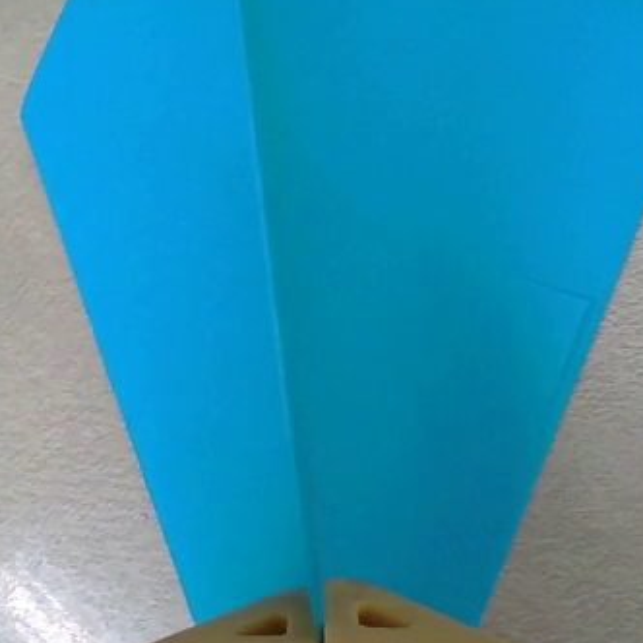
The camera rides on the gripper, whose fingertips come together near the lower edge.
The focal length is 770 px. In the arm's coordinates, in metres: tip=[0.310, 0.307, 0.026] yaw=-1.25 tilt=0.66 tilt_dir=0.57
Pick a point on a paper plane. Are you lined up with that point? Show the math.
Paper plane: at (423, 233)
Where the gripper would land, going straight down: (344, 602)
Error right in the image: about 0.012 m
Error up in the image: about 0.051 m
Image right, in the arm's axes = (cos(yaw), sin(yaw)) = (cos(-1.25), sin(-1.25)) = (0.315, -0.949)
Image up, in the arm's axes = (-sin(yaw), cos(yaw)) = (0.949, 0.315)
Move = error right * image right + error up * image up = 0.012 * (0.315, -0.949) + 0.051 * (0.949, 0.315) = (0.052, 0.005) m
Goal = tip + move = (0.310, 0.307) + (0.052, 0.005) = (0.362, 0.312) m
Length of the move = sqrt(0.052^2 + 0.005^2) = 0.052 m
Lined up (within 0.02 m)? 0.052 >= 0.02, so no
